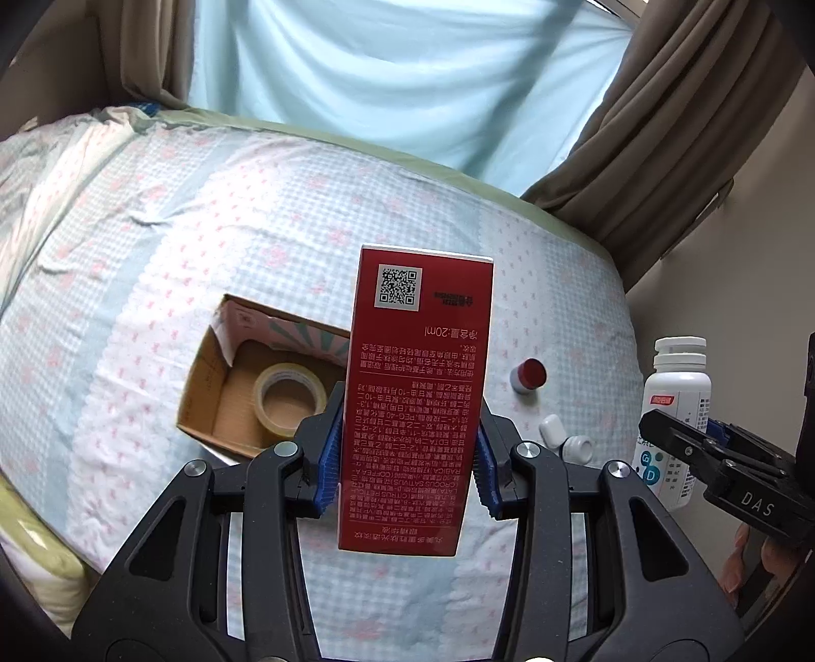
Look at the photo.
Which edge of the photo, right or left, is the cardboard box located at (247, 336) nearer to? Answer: Left.
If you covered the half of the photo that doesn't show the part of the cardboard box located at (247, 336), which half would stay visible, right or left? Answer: Left.
